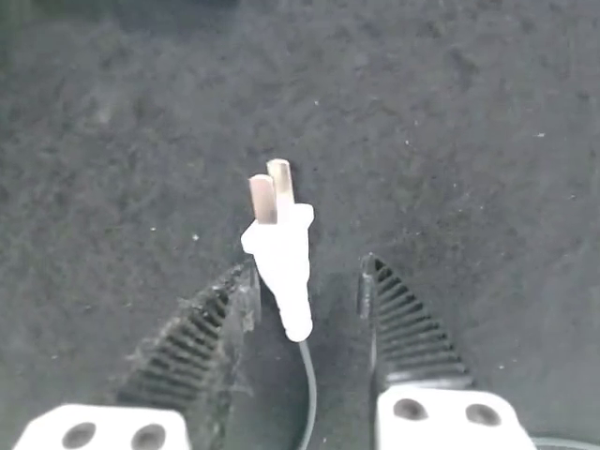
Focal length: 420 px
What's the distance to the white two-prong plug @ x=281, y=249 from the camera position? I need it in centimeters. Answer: The camera is 11.6 cm from the white two-prong plug @ x=281, y=249.
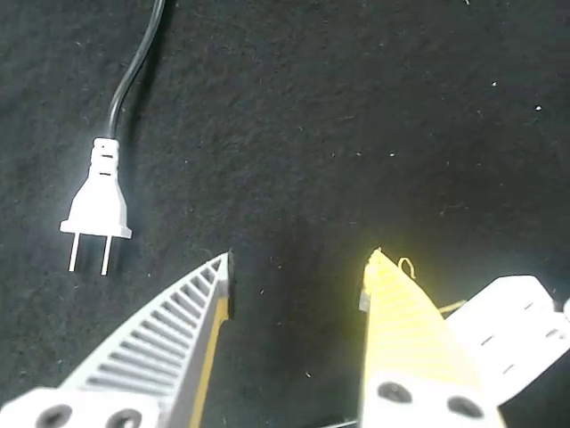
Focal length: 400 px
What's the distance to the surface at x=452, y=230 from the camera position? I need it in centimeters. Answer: The camera is 17.2 cm from the surface at x=452, y=230.
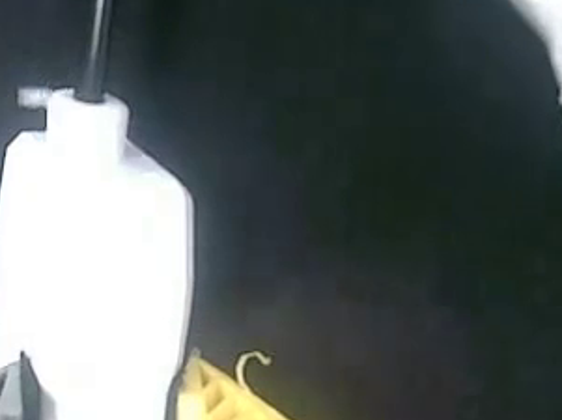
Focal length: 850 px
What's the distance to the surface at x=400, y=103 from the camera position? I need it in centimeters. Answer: The camera is 12.5 cm from the surface at x=400, y=103.
